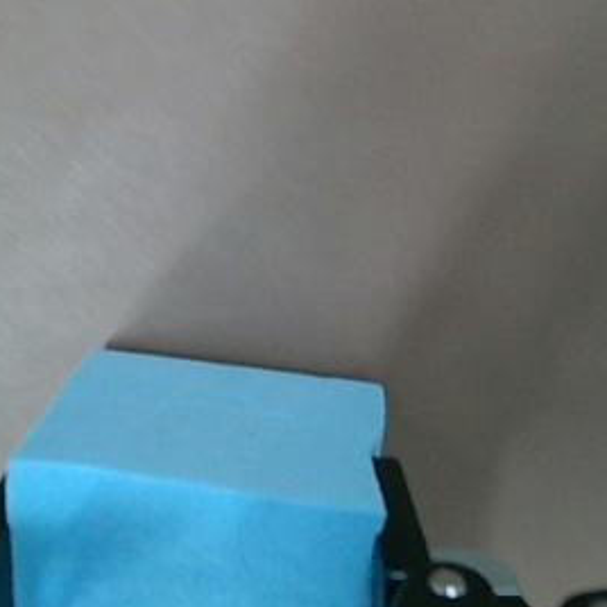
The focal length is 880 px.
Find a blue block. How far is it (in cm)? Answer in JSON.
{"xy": [195, 506], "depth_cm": 12.9}
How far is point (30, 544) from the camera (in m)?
0.131
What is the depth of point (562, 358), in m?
0.179
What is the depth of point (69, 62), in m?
0.184
